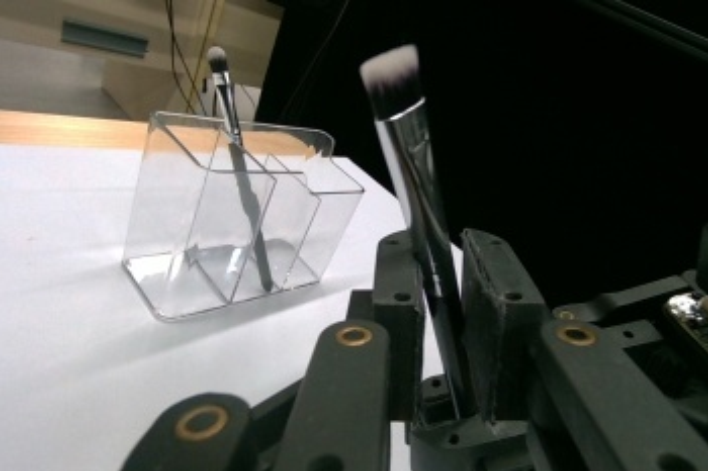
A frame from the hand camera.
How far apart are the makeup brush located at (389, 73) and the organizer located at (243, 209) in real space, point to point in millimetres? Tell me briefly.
Straight line: 176 millimetres.
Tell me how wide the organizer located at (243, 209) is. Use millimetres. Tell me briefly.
Approximately 130 millimetres.
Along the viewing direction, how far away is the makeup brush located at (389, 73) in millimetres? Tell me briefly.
About 77 millimetres from the camera.
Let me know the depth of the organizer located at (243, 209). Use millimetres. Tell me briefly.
Depth: 233 millimetres.
